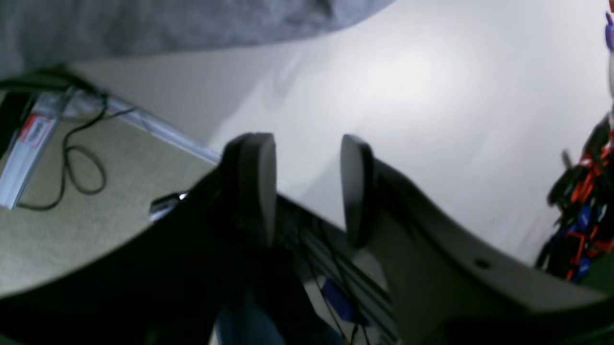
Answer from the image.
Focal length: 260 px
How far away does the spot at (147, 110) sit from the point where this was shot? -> About 180mm.
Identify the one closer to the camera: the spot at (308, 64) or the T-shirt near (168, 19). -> The T-shirt near (168, 19).
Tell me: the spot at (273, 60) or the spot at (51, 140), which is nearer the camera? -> The spot at (273, 60).
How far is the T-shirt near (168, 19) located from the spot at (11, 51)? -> About 86mm.
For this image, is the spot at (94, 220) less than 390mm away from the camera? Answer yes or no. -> No.
